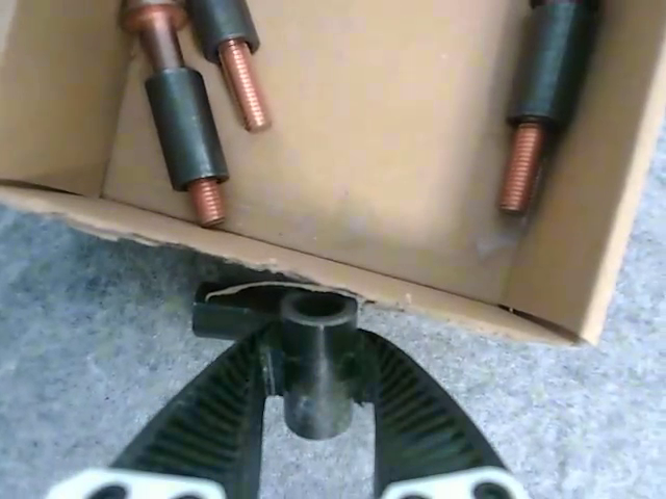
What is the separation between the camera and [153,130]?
162mm

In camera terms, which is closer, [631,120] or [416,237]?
[631,120]

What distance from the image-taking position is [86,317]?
0.536 ft

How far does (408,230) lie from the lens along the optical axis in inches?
6.35

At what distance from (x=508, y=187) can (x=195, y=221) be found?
0.346ft

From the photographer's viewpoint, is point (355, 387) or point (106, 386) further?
point (106, 386)

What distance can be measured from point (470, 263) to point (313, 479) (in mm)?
92

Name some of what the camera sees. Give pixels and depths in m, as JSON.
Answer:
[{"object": "black sleeve", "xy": [313, 379], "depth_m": 0.112}]

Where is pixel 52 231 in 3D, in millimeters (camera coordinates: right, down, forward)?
(-101, -6, 163)

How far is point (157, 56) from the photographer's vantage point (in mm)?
147

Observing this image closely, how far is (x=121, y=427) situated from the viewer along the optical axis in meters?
0.163

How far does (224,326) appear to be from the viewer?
148 millimetres

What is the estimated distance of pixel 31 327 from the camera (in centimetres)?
16.4

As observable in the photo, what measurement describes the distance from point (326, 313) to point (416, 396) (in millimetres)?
29

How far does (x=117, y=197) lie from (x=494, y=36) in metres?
0.140

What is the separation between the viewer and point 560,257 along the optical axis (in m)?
0.128

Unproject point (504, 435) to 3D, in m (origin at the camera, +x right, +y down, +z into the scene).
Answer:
(0.055, 0.064, 0.162)
